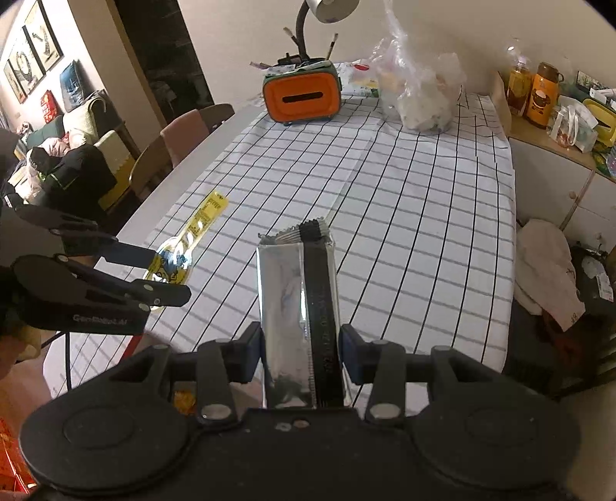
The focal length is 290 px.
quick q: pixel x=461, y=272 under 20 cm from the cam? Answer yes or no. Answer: no
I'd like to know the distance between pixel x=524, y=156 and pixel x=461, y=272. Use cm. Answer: 47.5 cm
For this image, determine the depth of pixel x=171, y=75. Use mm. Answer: 2700 mm
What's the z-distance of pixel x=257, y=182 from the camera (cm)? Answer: 57.9 cm
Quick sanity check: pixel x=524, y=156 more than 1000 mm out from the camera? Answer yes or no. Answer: no
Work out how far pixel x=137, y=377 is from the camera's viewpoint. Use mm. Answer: 72 mm
